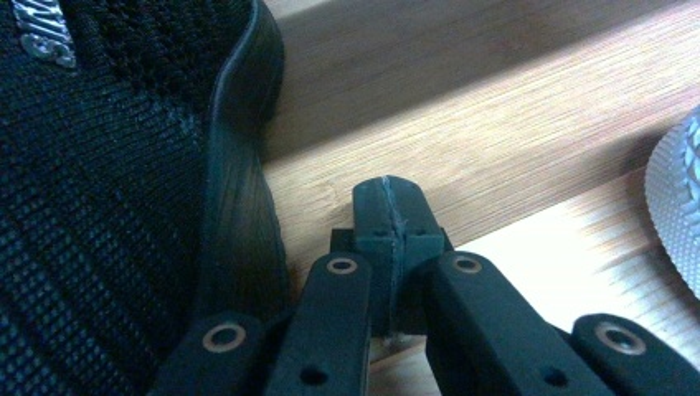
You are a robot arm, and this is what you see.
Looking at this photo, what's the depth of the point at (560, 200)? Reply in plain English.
From where the picture was taken, the point at (560, 200) is about 11.1 cm away.
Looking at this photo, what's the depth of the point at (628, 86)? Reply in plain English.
From where the picture was taken, the point at (628, 86) is about 13.0 cm away.
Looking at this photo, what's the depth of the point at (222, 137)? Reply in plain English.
From where the picture was taken, the point at (222, 137) is about 9.6 cm away.
